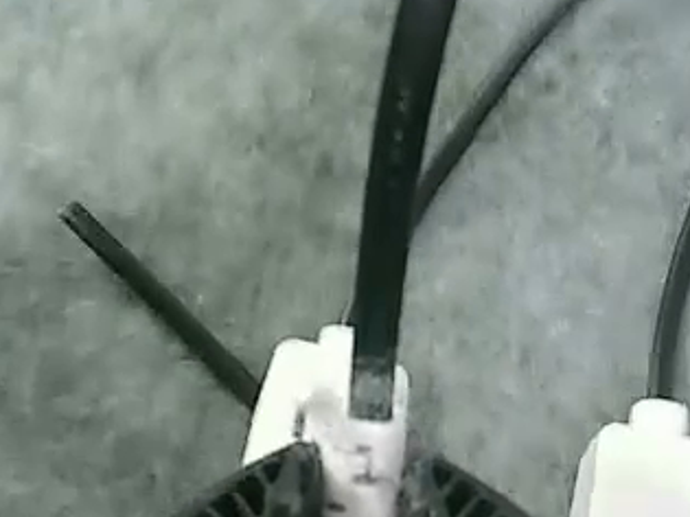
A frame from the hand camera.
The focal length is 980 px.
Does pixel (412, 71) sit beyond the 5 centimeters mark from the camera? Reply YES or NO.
YES
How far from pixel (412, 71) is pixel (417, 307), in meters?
around 0.117 meters
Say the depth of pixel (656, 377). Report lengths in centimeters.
around 21.0 centimeters
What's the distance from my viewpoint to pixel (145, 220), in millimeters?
around 230 millimeters
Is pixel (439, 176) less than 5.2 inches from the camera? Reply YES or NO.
NO
